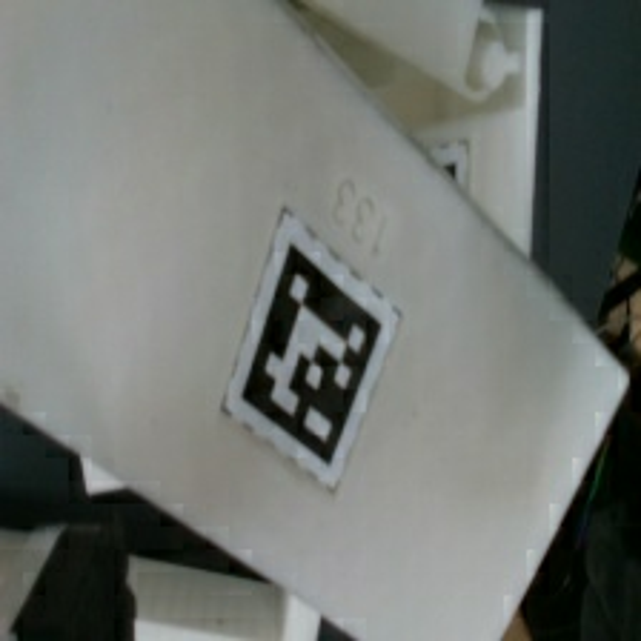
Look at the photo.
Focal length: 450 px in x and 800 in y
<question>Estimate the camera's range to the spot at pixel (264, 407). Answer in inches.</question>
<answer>Approximately 3.4 inches</answer>
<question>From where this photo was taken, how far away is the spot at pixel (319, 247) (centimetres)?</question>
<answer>Approximately 8.1 centimetres</answer>
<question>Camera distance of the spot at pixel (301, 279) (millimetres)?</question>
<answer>Approximately 82 millimetres</answer>
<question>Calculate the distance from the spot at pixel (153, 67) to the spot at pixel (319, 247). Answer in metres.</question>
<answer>Approximately 0.031 metres</answer>
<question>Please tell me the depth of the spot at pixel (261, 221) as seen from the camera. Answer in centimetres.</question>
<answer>Approximately 7.8 centimetres</answer>
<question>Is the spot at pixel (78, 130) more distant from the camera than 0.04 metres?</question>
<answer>Yep</answer>
